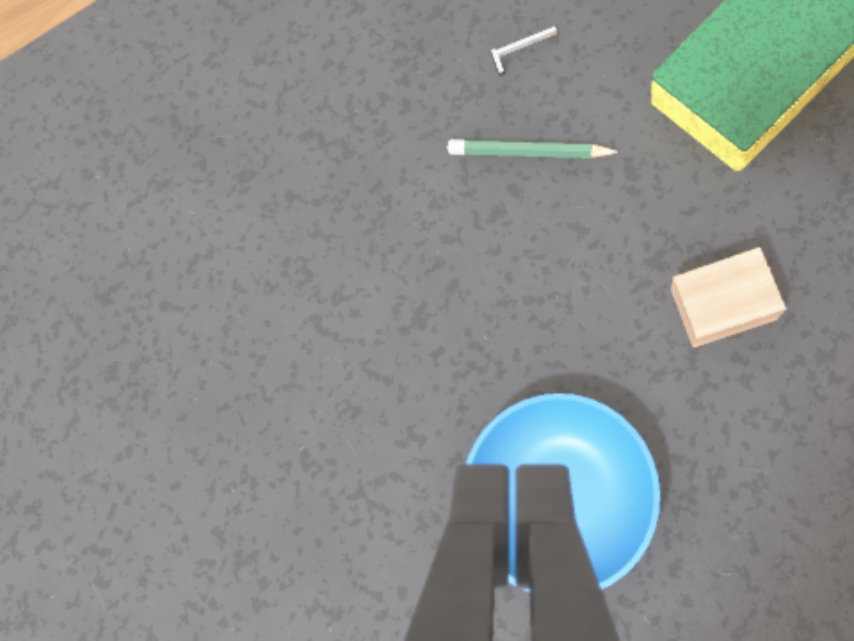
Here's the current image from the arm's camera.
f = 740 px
> Looking at the fingertips, which is closer: the block near <726, 298> or the surface at <662, 29>?
block near <726, 298>
> Checking alignment with the sponge near <757, 70>: does the arm go left or right?
right
> Report the distance the bowl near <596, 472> lies ahead of the fingertips along the gripper's heading. (in inches) Leave out the unit.
10.0
> The hex key closer than 8 in to the fingertips? (Y/N)
N.
> Quick one: fingertip distance to the pencil? (in inches) Leave out the unit.
14.0
> What's the left-right separation from the fingertips to the bowl? (in inches)
right: 1.9
> Left or right of the claw is the surface at <200, 296>?
left
